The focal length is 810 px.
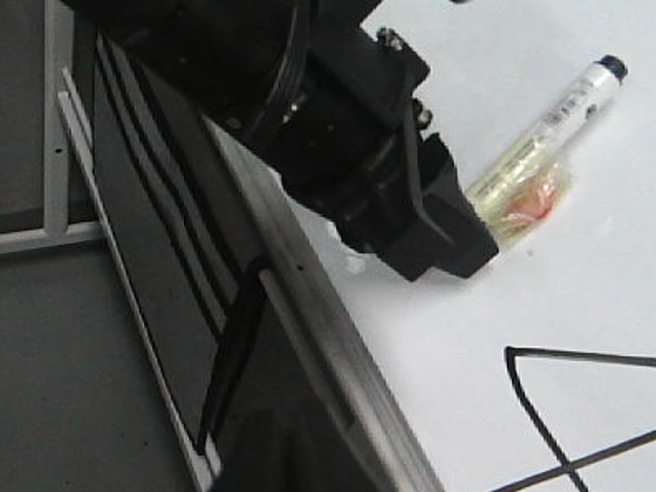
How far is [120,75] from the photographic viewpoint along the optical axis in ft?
2.533

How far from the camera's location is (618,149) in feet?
1.220

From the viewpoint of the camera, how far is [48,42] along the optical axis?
1.042m

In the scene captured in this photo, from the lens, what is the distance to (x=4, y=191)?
125.0 centimetres

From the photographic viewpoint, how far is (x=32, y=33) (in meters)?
1.037

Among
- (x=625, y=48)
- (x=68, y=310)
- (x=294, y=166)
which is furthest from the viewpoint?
(x=68, y=310)

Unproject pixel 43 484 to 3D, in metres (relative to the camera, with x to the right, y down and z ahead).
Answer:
(-0.424, 0.356, 1.197)

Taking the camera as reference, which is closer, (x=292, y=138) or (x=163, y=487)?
(x=292, y=138)

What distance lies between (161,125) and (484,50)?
35.0cm

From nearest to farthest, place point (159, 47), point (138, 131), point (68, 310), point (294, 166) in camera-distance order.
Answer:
1. point (159, 47)
2. point (294, 166)
3. point (138, 131)
4. point (68, 310)

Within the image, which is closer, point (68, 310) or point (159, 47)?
point (159, 47)

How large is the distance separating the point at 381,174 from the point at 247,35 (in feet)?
0.245

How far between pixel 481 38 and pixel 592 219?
11.8cm

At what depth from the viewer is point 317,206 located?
0.328m

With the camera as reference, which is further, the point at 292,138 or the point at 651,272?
the point at 651,272

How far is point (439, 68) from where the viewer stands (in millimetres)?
430

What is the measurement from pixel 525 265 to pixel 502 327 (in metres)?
0.030

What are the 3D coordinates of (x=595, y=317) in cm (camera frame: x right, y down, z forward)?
(11.3, 3.0, 34.9)

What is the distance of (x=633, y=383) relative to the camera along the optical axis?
334 millimetres

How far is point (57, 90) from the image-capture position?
1.102 m

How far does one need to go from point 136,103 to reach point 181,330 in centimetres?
21.4

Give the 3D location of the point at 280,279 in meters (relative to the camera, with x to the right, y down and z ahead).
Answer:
(-0.025, 0.018, 0.431)

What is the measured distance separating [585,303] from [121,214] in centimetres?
61.6
